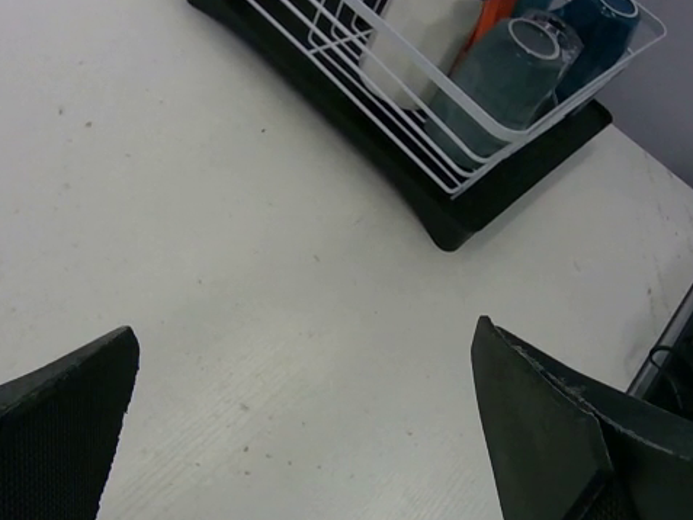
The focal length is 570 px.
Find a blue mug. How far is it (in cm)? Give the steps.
Position in the image: (605, 16)
Edges: (565, 5), (608, 67)
Size in pixels = sqrt((608 - 565)**2 + (67 - 5)**2) = 75 px
Physical size ~ 7.4 cm
Distance = focal length * physical size / size in pixels = 570 * 7.4 / 75 = 56.2 cm
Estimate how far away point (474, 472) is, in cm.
42.4
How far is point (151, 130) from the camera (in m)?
0.508
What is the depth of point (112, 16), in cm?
57.0
